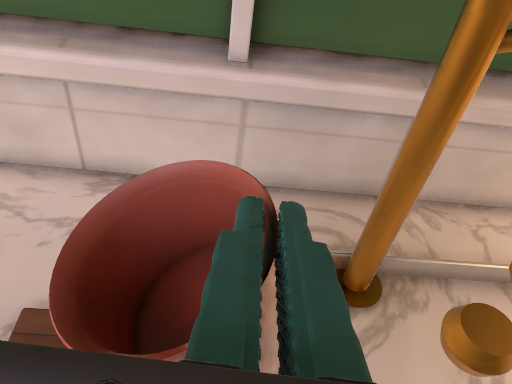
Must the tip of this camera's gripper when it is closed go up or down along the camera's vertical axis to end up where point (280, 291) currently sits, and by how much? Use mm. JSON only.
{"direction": "down", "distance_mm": 21}

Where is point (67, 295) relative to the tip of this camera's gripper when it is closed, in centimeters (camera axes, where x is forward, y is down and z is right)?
(0.1, 3.5, -9.7)

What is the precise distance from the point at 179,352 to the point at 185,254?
12.8 centimetres

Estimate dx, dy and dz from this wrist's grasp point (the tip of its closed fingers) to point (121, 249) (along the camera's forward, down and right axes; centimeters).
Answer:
(4.6, 1.9, -8.6)

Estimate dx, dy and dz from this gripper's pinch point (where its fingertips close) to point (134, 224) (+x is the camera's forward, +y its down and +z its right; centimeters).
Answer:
(4.7, 0.5, -7.8)

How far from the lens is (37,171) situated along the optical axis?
2.020 ft

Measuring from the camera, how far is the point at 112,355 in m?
0.075

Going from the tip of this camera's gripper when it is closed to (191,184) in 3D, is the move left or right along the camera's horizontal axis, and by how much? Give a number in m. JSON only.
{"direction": "left", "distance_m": 0.043}

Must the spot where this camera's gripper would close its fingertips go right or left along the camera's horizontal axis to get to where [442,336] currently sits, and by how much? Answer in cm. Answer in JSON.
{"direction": "right", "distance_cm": 11.5}

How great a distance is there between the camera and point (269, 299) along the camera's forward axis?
198 millimetres

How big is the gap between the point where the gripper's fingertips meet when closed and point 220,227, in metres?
0.075

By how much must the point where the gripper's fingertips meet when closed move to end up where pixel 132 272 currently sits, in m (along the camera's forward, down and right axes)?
(0.058, 0.035, -0.082)

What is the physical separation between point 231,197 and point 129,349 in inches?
4.18

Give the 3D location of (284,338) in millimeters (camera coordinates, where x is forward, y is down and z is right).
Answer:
(126, 43, 8)

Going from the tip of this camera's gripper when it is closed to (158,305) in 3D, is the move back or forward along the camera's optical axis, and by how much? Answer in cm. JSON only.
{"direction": "forward", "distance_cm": 6.4}

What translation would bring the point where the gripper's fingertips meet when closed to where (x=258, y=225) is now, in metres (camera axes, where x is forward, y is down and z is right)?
(-0.038, -0.001, -0.005)

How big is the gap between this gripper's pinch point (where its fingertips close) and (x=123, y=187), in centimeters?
9.1

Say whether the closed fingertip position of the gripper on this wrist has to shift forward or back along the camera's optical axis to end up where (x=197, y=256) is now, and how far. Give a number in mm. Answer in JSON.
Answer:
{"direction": "forward", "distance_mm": 82}

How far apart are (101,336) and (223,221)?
0.312 ft

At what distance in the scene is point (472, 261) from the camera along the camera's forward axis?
0.592 metres
